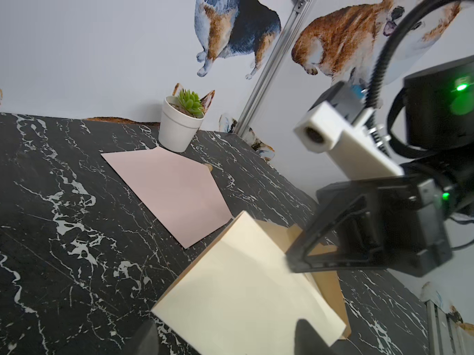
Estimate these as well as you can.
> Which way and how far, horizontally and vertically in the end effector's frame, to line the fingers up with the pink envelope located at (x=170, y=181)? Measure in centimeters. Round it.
10cm left, 7cm down.
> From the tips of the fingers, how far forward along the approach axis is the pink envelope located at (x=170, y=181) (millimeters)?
326mm.
